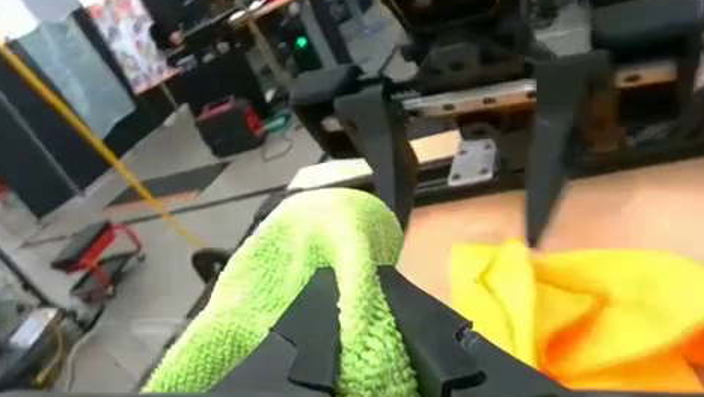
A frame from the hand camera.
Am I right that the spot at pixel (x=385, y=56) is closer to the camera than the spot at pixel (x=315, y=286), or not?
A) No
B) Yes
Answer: A
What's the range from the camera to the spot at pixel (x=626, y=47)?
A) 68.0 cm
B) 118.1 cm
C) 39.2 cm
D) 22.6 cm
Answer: D
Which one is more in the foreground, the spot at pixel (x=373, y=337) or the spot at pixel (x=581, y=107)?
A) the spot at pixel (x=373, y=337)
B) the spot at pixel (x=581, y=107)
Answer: A
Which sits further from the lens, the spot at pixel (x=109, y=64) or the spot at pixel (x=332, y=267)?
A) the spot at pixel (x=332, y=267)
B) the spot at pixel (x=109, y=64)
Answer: B
